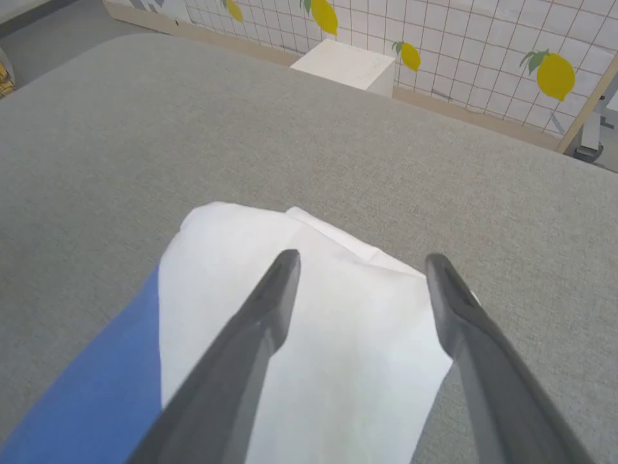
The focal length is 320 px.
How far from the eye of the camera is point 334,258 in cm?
20.6

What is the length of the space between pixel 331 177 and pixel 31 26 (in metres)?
1.888

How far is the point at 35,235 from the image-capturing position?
0.280 m

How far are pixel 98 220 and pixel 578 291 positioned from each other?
36.7cm

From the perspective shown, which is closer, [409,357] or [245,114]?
[409,357]

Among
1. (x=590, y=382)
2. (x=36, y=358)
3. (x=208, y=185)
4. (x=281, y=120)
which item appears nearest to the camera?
(x=590, y=382)

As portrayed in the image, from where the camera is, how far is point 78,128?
1.187 feet

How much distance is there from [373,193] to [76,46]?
5.054 ft

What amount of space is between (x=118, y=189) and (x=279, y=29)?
848 millimetres

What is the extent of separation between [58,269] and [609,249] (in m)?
0.414

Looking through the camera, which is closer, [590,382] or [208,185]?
[590,382]

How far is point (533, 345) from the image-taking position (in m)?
0.176

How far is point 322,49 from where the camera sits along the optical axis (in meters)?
0.829

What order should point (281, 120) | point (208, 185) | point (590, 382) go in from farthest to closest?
1. point (281, 120)
2. point (208, 185)
3. point (590, 382)

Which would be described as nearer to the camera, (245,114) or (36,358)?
(36,358)

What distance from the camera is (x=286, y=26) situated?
909mm

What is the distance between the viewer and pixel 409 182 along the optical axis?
0.264 metres

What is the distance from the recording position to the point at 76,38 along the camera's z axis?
1318mm

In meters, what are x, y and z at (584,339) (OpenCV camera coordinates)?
(0.172, 0.068, 0.175)

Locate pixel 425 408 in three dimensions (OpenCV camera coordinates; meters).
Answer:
(0.062, 0.094, 0.161)

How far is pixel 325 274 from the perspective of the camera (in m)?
0.201

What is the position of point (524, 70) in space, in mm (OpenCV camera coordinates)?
(452, -342, 605)

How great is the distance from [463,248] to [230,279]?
163 mm
